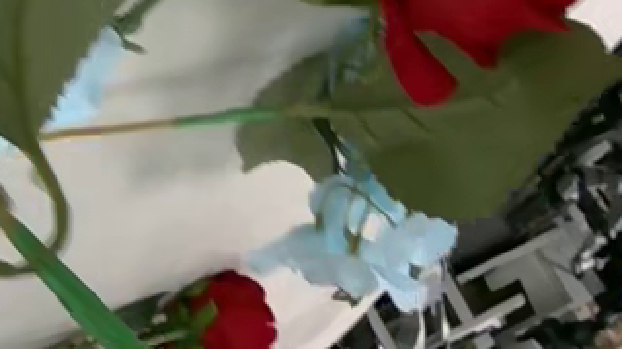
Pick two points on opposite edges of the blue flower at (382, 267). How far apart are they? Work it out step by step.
Real size ~ 5.9 cm
Edges: (315, 220), (425, 297)
Size in the image = sqrt((425 - 315)**2 + (297 - 220)**2) = 134 px
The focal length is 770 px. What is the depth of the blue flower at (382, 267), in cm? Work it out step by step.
Distance from the camera = focal length * real size / size in the image = 770 * 5.9 / 134 = 33.9 cm
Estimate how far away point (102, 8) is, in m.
0.173
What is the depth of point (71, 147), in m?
0.308
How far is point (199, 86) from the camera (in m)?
0.317
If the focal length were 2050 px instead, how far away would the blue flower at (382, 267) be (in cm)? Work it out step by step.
Distance from the camera = focal length * real size / size in the image = 2050 * 5.9 / 134 = 90.3 cm
